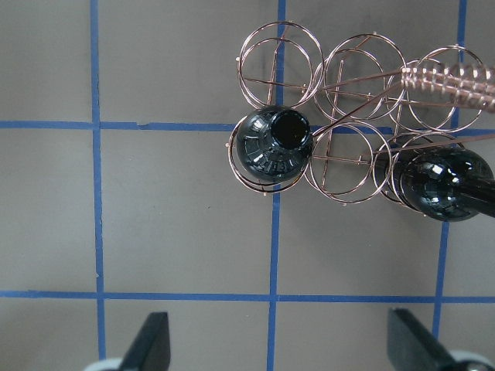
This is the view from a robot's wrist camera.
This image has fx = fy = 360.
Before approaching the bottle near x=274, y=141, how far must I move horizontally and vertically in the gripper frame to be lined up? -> right by 0.1 in / up by 3.2 in
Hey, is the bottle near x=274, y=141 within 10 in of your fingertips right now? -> yes
